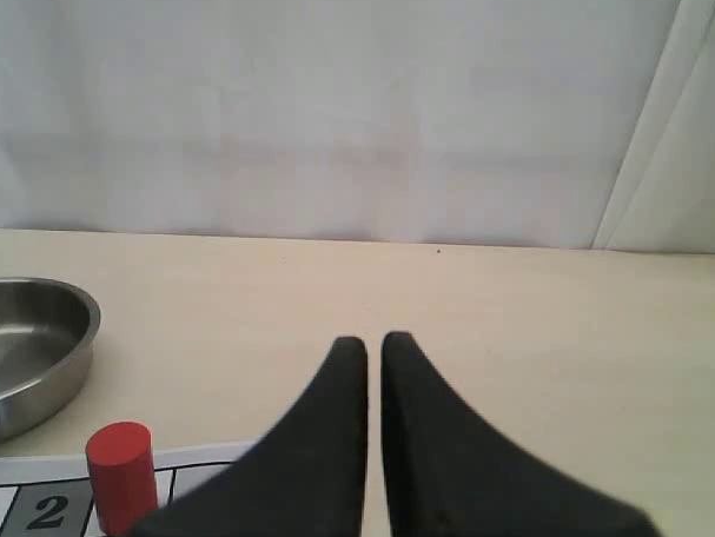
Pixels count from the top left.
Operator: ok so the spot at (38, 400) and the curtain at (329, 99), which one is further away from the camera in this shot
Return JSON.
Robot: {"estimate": "curtain at (329, 99)"}
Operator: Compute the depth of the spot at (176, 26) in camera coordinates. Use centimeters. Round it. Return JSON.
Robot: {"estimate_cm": 60}
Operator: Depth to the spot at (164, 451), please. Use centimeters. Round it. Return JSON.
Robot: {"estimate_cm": 40}
